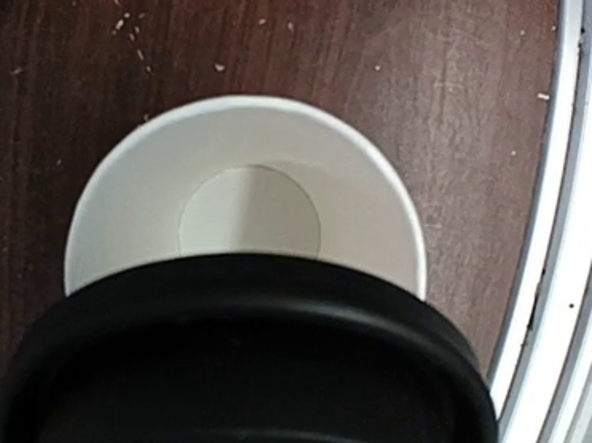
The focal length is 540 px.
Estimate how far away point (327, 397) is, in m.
0.060
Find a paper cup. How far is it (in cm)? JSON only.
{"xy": [206, 203], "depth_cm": 23.0}
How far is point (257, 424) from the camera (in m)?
0.057
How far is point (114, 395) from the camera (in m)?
0.063
